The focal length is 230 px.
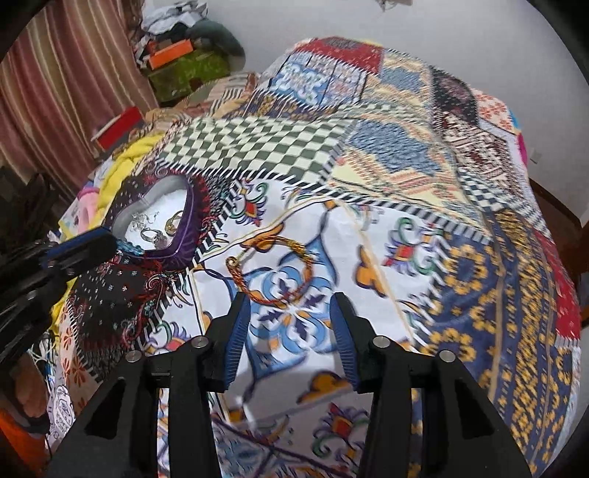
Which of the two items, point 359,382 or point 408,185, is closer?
point 359,382

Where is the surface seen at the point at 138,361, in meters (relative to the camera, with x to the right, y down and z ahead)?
(-0.053, 0.042, 0.061)

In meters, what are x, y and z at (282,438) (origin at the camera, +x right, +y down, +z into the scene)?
(-0.003, 0.132, 0.111)

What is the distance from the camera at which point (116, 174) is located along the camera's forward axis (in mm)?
369

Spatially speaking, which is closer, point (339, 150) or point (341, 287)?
point (341, 287)

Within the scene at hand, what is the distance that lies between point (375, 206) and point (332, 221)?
38 mm

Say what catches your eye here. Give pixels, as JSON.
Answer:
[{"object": "orange braided bracelet", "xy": [272, 272]}]

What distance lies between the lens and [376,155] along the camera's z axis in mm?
221

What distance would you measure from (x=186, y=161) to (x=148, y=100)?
64.00 inches

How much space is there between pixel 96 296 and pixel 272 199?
21.6 centimetres

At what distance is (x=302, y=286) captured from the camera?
6.70 inches

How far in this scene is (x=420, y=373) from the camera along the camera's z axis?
0.06m

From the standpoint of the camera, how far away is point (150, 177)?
0.832 feet

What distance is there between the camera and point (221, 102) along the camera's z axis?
0.78 meters

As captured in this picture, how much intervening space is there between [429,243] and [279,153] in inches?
6.47

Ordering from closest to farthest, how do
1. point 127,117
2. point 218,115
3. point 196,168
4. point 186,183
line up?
point 186,183, point 196,168, point 218,115, point 127,117

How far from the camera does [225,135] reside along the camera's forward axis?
0.27 metres

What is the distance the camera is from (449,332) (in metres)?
0.13
